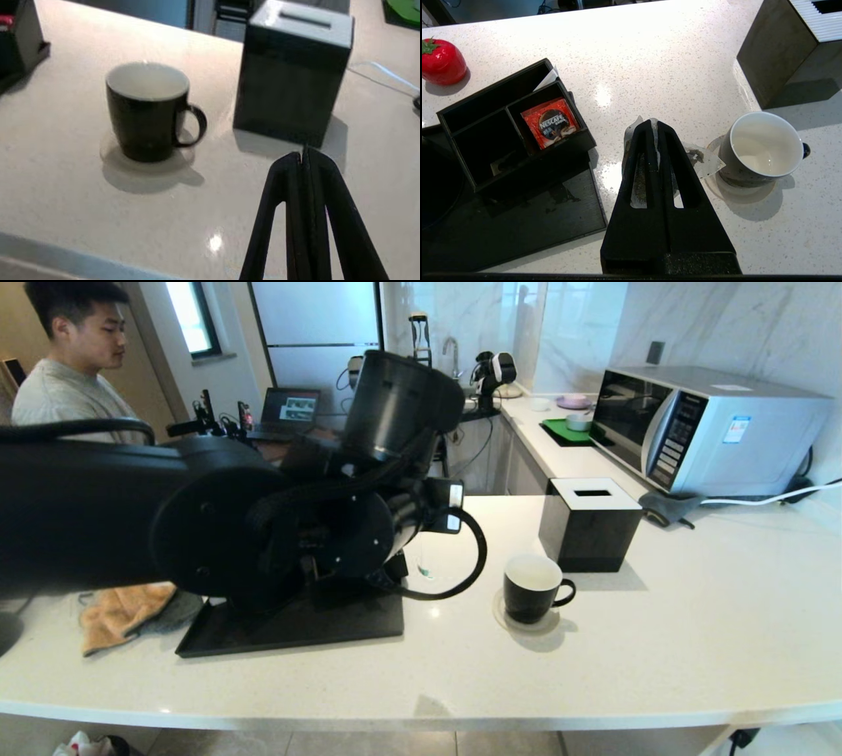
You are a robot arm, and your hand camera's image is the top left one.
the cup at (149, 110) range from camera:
0.441 meters.
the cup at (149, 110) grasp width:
0.099 meters.
